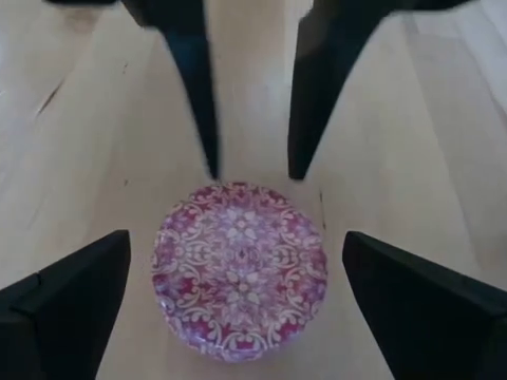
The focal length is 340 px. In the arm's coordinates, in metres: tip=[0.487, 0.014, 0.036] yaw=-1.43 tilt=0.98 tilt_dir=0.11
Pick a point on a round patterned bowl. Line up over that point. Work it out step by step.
Round patterned bowl: pixel (242, 272)
Going straight down, the gripper lands at: (239, 254)
Gap right in the image ≈ 0.001 m
Gap up in the image ≈ -0.006 m
Image right, in the arm's axes = (cos(yaw), sin(yaw)) = (cos(-1.43), sin(-1.43)) = (0.140, -0.990)
Image up, in the arm's axes = (-sin(yaw), cos(yaw)) = (0.990, 0.140)
Move = gap right × image right + gap up × image up = 0.001 × (0.140, -0.990) + (-0.006) × (0.990, 0.140) = (-0.006, -0.002) m
Goal = tip + move = (0.487, 0.014) + (-0.006, -0.002) = (0.481, 0.012) m
Length of the move = √((-0.006)² + (-0.002)²) = 0.006 m
Lined up before moving (within 0.02 m)? 0.006 < 0.02, so yes
